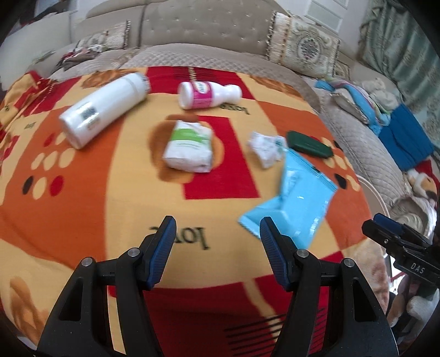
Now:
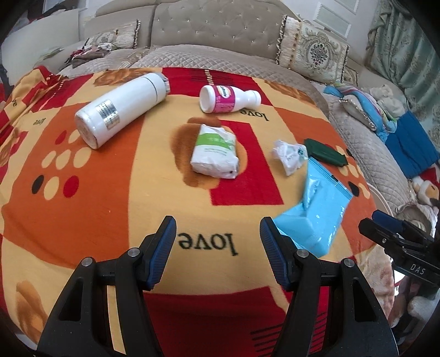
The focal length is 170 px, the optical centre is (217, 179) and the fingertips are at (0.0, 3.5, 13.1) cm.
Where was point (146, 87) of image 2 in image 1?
[126, 87]
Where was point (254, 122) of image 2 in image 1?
[234, 116]
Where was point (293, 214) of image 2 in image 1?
[269, 207]
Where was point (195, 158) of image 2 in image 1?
[168, 153]
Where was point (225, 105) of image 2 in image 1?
[203, 101]
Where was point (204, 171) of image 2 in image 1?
[176, 166]
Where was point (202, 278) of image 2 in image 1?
[174, 272]
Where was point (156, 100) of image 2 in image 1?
[136, 99]
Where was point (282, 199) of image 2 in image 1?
[258, 192]
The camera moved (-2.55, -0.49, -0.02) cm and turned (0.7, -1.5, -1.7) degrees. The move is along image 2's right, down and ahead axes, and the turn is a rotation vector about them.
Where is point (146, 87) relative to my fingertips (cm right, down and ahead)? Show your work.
In image 1: (126, 87)
Lens distortion: too large to triangulate
Depth ≈ 22.0 cm
Right of the camera ≈ -11.2 cm
Down from the camera ≈ -14.5 cm
From the fingertips = (right, down, depth) − fingertips = (-11.2, -14.5, 22.0) − (0.0, 3.5, 13.1) = (-11.2, -18.0, 8.9) cm
Is that point where the fingertips would close? no
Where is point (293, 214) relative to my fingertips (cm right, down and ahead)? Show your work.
In image 1: (269, 207)
Lens distortion: too large to triangulate
Depth ≈ 17.1 cm
Right of the camera ≈ 8.4 cm
Down from the camera ≈ 3.9 cm
From the fingertips = (right, down, depth) − fingertips = (8.4, 3.9, 17.1) − (0.0, 3.5, 13.1) = (8.4, 0.4, 4.0) cm
Is that point where the fingertips would close? no
